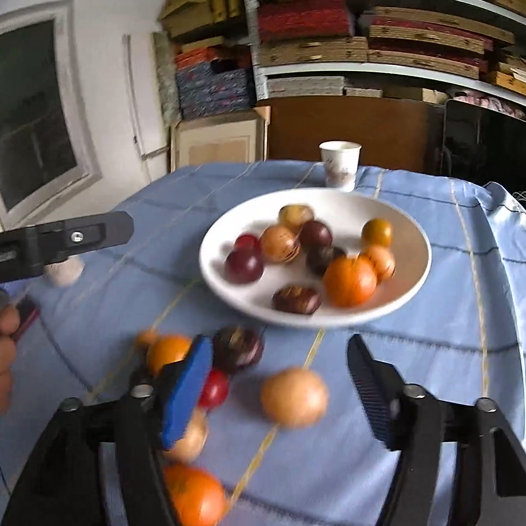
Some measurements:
the dark purple fruit at (x=243, y=266) real width = 3.9 cm
farther one between the dark purple fruit at (x=243, y=266) and the paper cup at (x=339, y=156) = the paper cup
